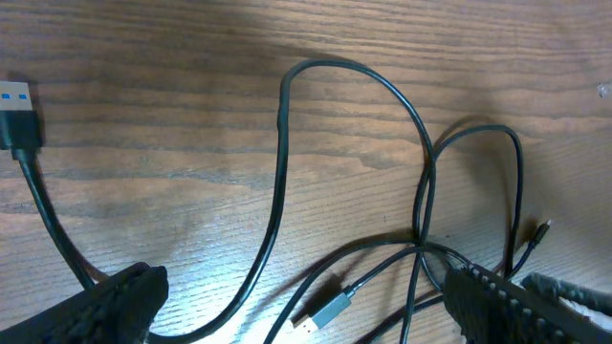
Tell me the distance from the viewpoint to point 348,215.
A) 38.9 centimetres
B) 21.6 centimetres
B)
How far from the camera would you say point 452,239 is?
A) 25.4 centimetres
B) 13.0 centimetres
A)
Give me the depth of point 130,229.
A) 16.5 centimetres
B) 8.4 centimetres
A)
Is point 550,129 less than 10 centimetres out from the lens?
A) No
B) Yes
A)
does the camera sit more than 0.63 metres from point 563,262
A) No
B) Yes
A)
